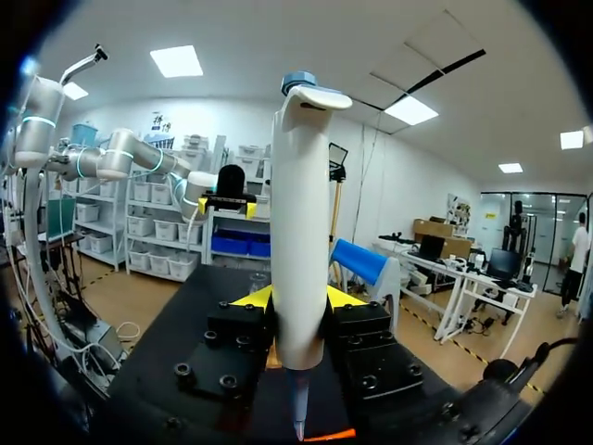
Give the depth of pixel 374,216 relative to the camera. The camera is 301.1 cm from pixel 374,216.
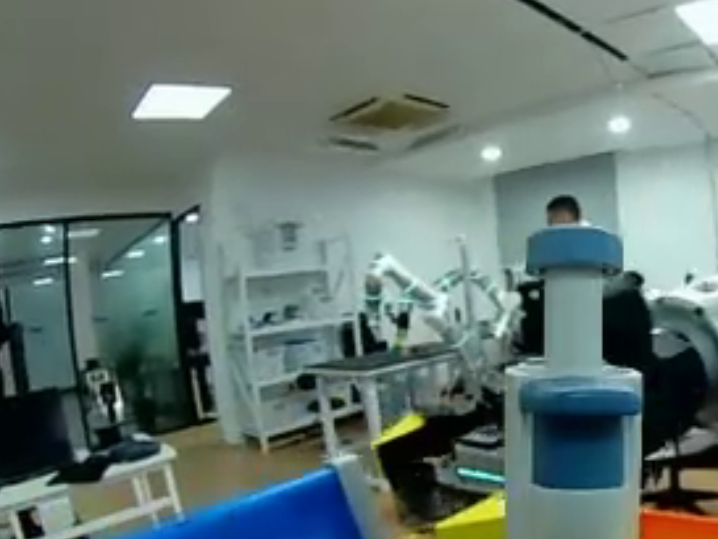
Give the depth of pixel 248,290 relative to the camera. The camera is 498.1 cm from pixel 248,290.
